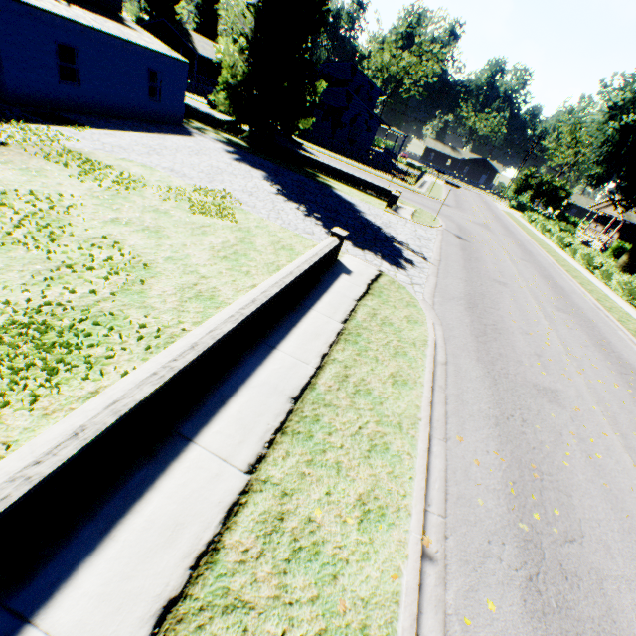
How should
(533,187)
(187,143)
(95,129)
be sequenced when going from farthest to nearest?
(533,187) → (187,143) → (95,129)

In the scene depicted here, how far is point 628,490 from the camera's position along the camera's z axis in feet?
18.9

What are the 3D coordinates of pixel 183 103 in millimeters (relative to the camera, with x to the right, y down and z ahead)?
(-8800, -13995, 20781)

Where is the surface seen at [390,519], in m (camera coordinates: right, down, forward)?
(0.87, 2.42, 3.82)

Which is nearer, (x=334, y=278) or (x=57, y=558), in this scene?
(x=57, y=558)

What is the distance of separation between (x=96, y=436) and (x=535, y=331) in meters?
12.3

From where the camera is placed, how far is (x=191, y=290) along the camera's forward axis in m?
6.47

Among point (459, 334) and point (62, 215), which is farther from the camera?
point (459, 334)

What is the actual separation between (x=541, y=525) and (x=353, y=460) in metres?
2.93

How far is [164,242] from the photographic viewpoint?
25.3 ft

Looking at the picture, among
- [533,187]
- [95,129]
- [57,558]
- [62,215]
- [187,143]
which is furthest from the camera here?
[533,187]

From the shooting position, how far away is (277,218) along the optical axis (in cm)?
1190

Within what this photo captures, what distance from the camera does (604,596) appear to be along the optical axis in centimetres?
400

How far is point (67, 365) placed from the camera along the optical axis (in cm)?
422

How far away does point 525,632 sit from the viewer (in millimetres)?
3406

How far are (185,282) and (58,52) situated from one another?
50.2 feet

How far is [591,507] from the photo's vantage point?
5148 millimetres

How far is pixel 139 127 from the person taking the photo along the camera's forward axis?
1662 cm

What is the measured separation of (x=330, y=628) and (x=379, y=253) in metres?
10.8

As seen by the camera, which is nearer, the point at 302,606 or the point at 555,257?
the point at 302,606

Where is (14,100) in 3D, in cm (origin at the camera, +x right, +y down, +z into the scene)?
(-1249, -894, 1309)

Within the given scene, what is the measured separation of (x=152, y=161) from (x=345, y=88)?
33549 millimetres

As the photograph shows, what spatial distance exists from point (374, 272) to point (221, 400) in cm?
709
